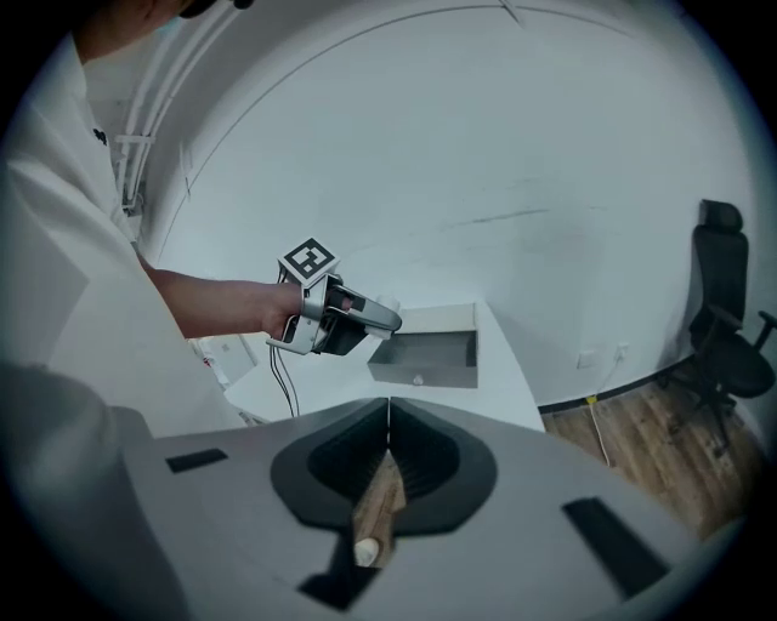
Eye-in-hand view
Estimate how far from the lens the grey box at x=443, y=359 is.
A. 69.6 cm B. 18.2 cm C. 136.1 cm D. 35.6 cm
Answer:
D.
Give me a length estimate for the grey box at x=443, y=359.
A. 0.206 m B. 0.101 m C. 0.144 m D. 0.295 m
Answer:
A.
